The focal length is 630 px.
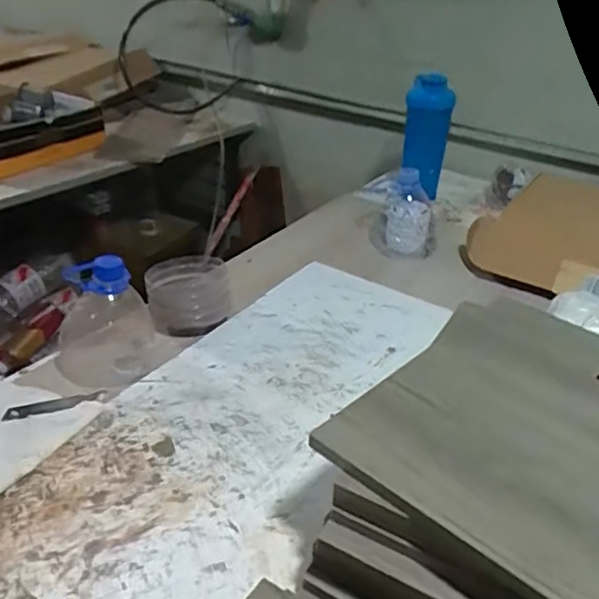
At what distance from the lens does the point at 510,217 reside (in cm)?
92.2

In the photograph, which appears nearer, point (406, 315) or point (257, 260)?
point (406, 315)

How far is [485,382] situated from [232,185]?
1.202m

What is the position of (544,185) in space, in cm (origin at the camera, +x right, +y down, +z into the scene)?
(35.8, -16.7, 91.5)

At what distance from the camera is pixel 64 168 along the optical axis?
1.335 meters

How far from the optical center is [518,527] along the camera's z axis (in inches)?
15.62

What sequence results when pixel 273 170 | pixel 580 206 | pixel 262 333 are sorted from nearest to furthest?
pixel 262 333, pixel 580 206, pixel 273 170

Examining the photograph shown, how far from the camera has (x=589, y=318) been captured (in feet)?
2.096

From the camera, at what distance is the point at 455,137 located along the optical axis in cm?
146.6

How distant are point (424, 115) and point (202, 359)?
24.27 inches

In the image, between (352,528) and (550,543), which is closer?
(550,543)

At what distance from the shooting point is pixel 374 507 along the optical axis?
41.3 centimetres

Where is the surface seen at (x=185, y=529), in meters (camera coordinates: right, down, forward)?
(-0.095, 0.191, 0.522)

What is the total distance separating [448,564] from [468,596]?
2.3cm

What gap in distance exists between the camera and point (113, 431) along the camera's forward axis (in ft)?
2.006

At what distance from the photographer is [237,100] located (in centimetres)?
157.8

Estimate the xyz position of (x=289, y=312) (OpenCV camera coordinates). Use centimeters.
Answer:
(-1.3, 1.6, 80.9)

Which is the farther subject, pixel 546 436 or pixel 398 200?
pixel 398 200

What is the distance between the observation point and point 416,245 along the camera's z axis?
0.976 m

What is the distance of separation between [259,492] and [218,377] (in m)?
0.168

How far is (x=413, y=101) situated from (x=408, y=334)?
48.0 centimetres

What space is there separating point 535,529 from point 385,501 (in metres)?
0.095

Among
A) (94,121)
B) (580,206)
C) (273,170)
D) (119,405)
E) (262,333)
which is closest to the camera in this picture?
(119,405)
